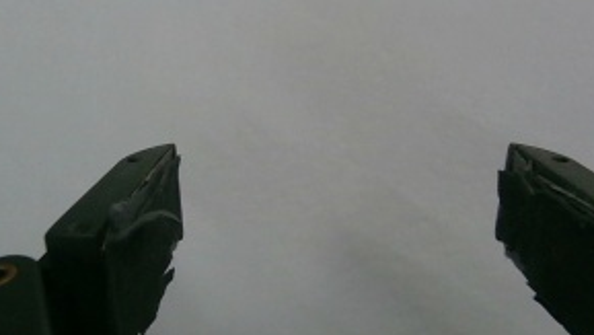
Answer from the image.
Checking: how far is point (523, 105) from point (192, 79) in mm? Tell me briefly.
133mm
Looking at this photo, what's the depth of point (523, 105) in mm? Tell me briefly.
It's 170mm away.
What is the depth value of point (83, 146) in mm? Tell me briefly.
Approximately 180mm.
Identify whichever of point (327, 231) and point (192, 79) lies farther from the camera. Tell me briefly.
My answer is point (192, 79).
Which of these is closer to the viewer: point (155, 42) or point (527, 237)? Tell me briefly.
Point (527, 237) is nearer.
Depth reading at point (190, 319) in mm? Tell me briefly.
Depth: 151mm.
Point (83, 146) to point (527, 237), how far in mm? Tell me briefly.
Best guess: 162mm.
I want to know how far point (155, 42) is from point (190, 319). In mm, please. Tell me briefly.
About 119mm, straight-line.
